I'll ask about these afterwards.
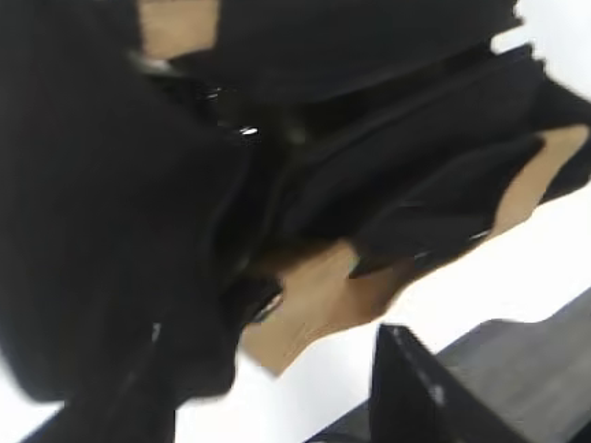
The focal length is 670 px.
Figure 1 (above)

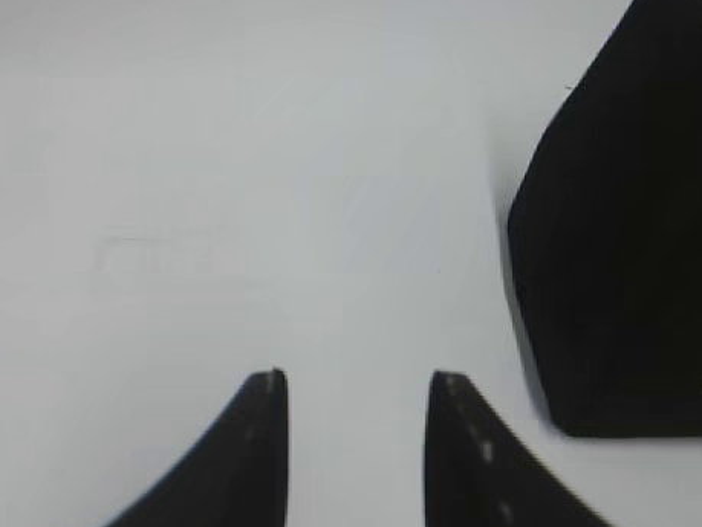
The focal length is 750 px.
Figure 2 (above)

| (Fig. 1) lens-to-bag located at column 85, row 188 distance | 216 mm |
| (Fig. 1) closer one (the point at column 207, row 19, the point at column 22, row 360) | the point at column 207, row 19 |
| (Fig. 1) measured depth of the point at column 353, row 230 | 219 mm |
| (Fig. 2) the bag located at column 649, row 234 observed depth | 332 mm |
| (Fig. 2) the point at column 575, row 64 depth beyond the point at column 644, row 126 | 254 mm |
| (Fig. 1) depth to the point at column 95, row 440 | 79 mm |
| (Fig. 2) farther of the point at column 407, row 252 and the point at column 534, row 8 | the point at column 534, row 8 |
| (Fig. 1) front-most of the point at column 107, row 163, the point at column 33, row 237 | the point at column 107, row 163 |
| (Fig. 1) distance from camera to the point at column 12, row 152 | 239 mm |
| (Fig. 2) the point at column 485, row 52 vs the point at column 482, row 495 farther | the point at column 485, row 52 |
